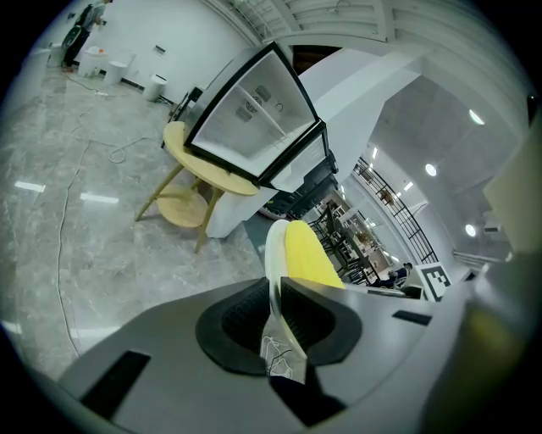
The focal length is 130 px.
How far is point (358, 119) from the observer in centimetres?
77.0

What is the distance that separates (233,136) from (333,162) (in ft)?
3.296

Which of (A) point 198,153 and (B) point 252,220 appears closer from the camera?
(A) point 198,153

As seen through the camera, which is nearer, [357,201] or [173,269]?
[173,269]

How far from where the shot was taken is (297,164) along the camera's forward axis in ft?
2.449

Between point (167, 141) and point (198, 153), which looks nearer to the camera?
point (167, 141)

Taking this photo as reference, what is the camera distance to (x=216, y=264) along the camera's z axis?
3.259ft

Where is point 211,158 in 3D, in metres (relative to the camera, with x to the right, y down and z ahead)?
(-0.252, -0.238, 0.470)

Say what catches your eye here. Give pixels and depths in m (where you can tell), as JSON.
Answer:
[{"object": "fridge", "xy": [253, 126], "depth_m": 0.623}, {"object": "corn", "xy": [310, 255]}]

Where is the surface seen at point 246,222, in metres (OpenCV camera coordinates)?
(-0.251, 0.060, 1.178)

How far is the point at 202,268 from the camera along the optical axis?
0.879 metres

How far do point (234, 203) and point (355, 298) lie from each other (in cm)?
96.8

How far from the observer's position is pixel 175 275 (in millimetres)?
689

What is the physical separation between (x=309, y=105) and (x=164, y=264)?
3.989ft

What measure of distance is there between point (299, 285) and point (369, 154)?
696.0cm

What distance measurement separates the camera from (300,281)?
3.80 inches

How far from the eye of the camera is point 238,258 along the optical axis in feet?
3.694

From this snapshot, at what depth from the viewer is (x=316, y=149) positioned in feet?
2.326
